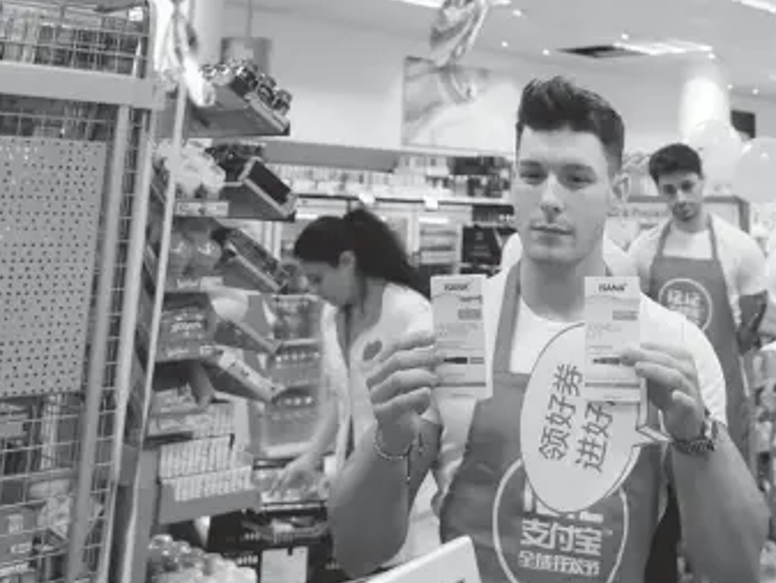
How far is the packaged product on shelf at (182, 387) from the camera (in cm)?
267.6
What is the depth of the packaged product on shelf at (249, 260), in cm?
287.1
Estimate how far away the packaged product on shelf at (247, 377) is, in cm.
282.8
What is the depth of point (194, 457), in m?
2.65
